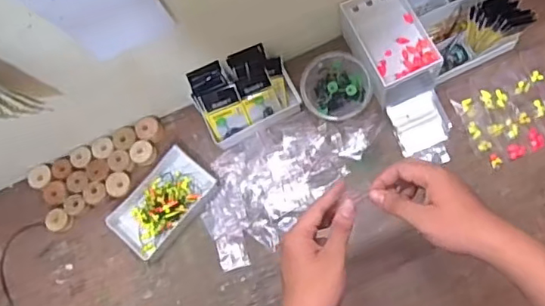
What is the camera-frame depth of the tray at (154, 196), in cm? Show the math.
Edges: (199, 163), (125, 244)
True span across the line of sight: about 15.3 cm
Apparent span = sqrt((199 - 125)^2 + (244 - 163)^2) = 110 px
Focal length: about 540 px
Distance from the camera = focal length * true span / apparent span = 540 * 15.3 / 110 = 75.1 cm
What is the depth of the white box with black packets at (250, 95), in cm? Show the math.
Edges: (197, 111), (285, 70)
True span across the line of sight: about 14.0 cm
Apparent span = sqrt((285 - 197)^2 + (111 - 70)^2) = 97 px
Distance from the camera = focal length * true span / apparent span = 540 * 14.0 / 97 = 77.9 cm
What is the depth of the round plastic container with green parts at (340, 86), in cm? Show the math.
Edges: (298, 86), (371, 86)
True span across the line of sight: about 10.8 cm
Apparent span = 371 - 298 = 73 px
Distance from the camera = focal length * true span / apparent span = 540 * 10.8 / 73 = 79.9 cm
